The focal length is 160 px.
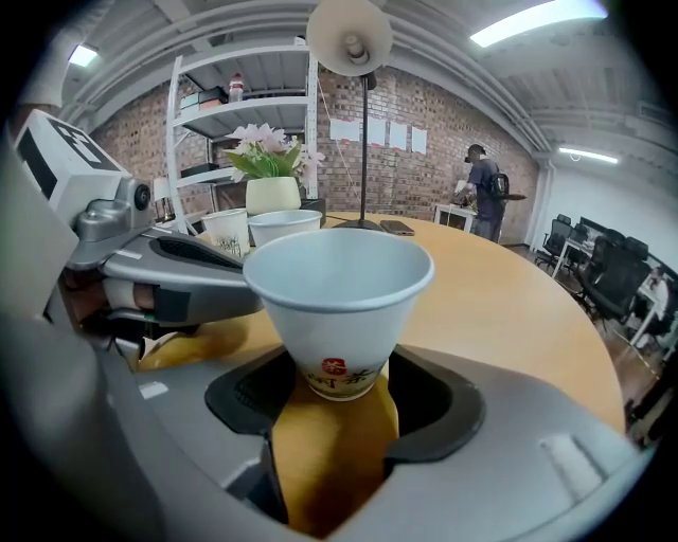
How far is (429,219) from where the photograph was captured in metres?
1.915

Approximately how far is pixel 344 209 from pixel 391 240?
65.24 inches

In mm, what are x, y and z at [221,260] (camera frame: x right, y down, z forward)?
(-87, -5, 99)

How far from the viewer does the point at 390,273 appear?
8.6 cm

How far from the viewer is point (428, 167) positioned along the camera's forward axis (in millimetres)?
1587

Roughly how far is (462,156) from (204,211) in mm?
3153

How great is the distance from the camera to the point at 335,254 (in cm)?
9.7

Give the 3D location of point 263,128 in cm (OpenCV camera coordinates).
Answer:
(-15.5, -27.4, 23.6)

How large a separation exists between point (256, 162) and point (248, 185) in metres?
0.060

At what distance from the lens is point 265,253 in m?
0.071

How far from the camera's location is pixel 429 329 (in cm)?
13.6

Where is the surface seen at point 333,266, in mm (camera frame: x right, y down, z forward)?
(-5, -1, 98)

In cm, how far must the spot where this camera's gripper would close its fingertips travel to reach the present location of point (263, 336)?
6.9

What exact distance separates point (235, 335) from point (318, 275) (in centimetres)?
10.7

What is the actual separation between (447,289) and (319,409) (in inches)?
7.99

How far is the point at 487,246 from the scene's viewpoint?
381 mm

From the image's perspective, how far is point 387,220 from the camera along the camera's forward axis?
51.8 centimetres

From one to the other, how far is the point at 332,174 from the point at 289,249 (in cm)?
163.2

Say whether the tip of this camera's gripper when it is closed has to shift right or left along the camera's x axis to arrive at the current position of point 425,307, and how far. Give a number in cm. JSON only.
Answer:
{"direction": "right", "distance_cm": 10.1}

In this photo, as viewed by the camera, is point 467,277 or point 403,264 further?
point 467,277

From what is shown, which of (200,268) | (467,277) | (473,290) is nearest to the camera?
(200,268)

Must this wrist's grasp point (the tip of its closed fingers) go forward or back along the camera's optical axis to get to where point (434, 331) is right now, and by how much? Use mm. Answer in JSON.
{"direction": "forward", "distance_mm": 27}

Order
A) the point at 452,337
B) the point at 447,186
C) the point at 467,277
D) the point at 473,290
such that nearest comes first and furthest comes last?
the point at 452,337, the point at 473,290, the point at 467,277, the point at 447,186

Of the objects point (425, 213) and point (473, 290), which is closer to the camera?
point (473, 290)

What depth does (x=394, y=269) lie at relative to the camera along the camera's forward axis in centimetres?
8.4

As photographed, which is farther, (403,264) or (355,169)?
(355,169)

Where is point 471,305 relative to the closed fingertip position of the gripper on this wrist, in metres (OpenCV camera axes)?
(0.168, -0.006, 0.056)
